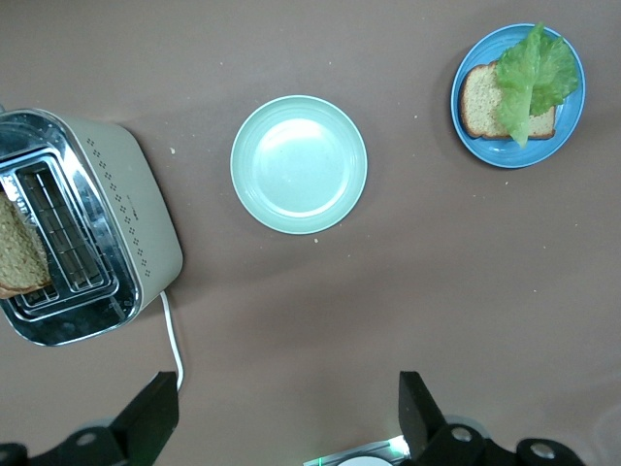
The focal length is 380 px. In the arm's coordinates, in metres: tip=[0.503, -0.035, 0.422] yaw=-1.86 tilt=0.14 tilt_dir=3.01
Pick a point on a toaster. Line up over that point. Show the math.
Toaster: at (76, 177)
Where the gripper would land: (300, 214)
Offset right in the picture ≈ -0.227 m
Offset up in the picture ≈ 0.074 m
Picture right, in the arm's axes = (cos(yaw), sin(yaw)) = (cos(-1.86), sin(-1.86)) = (-0.285, -0.958)
Picture up, in the arm's axes = (-sin(yaw), cos(yaw)) = (0.958, -0.285)
Move = offset right * picture right + offset up * picture up = -0.227 * (-0.285, -0.958) + 0.074 * (0.958, -0.285) = (0.136, 0.196) m
Goal = tip + move = (0.503, -0.035) + (0.136, 0.196) = (0.639, 0.161) m
Length of the move = sqrt(0.136^2 + 0.196^2) = 0.239 m
Already lined up (within 0.02 m)? 0.239 >= 0.02, so no
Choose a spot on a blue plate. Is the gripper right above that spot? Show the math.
Blue plate: at (298, 155)
Where the gripper would land: (300, 214)
Offset right in the picture ≈ 0.000 m
Offset up in the picture ≈ 0.089 m
Picture right, in the arm's axes = (cos(yaw), sin(yaw)) = (cos(-1.86), sin(-1.86)) = (-0.285, -0.958)
Picture up, in the arm's axes = (-sin(yaw), cos(yaw)) = (0.958, -0.285)
Move = offset right * picture right + offset up * picture up = 0.000 * (-0.285, -0.958) + 0.089 * (0.958, -0.285) = (0.085, -0.025) m
Goal = tip + move = (0.503, -0.035) + (0.085, -0.025) = (0.588, -0.060) m
Length of the move = sqrt(0.085^2 + (-0.025)^2) = 0.089 m
Lined up (within 0.02 m)? 0.089 >= 0.02, so no
